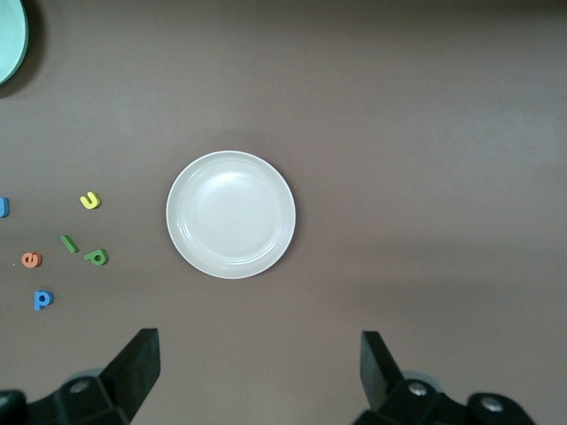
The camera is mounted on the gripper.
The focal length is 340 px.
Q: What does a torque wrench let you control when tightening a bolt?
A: How much torque is applied
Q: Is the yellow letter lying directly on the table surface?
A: Yes
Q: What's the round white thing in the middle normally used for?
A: Serving food
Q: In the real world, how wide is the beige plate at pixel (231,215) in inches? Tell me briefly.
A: 7.9 inches, roughly.
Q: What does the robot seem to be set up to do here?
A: Probably pick up small letters
